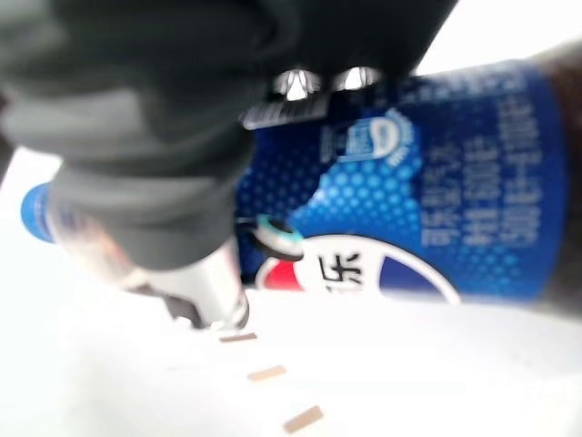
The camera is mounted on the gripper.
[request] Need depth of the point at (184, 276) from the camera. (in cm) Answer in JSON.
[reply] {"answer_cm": 7.5}
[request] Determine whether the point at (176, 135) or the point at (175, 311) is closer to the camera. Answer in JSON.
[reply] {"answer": "point at (176, 135)"}
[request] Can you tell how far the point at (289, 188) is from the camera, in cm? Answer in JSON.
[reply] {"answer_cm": 7.8}
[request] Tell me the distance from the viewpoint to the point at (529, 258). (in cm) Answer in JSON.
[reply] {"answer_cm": 6.0}
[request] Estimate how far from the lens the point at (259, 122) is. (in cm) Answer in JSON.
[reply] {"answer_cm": 8.6}
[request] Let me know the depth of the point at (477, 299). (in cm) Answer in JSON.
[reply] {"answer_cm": 6.8}
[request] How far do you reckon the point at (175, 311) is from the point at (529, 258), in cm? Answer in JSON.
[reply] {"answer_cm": 9.0}
